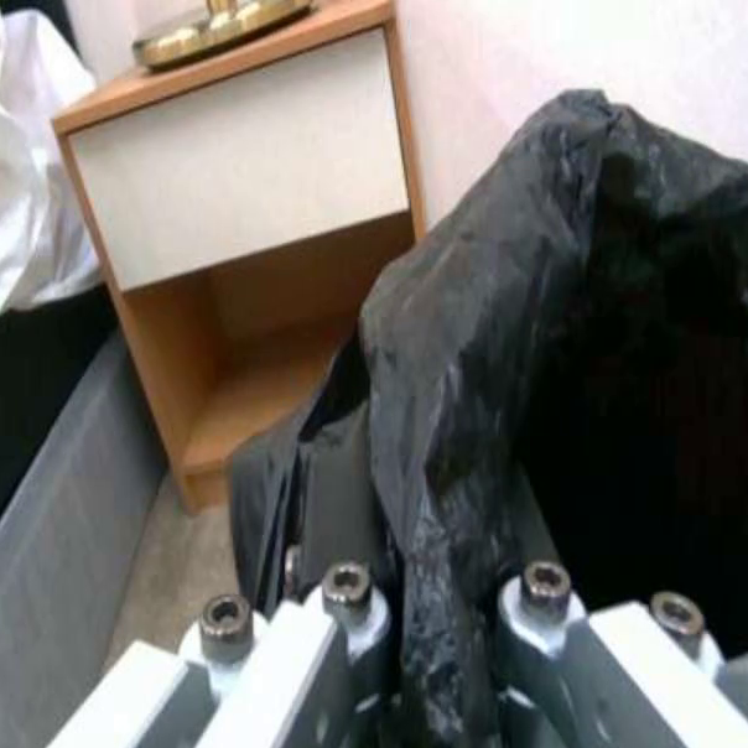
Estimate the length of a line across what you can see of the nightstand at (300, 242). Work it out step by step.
Actual span ≈ 39.3 cm
Endpoints: (115, 306), (420, 202)
Span in pixels = √((420 - 115)² + (306 - 202)²) = 322 px
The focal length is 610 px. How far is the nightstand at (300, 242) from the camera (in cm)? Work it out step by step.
Depth = focal length · actual span / span in pixels = 610 · 39.3 / 322 = 74.5 cm
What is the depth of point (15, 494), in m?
0.637
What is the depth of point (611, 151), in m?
0.133
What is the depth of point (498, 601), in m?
0.097
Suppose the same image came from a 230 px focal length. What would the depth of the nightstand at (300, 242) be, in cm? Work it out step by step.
Depth = focal length · actual span / span in pixels = 230 · 39.3 / 322 = 28.1 cm
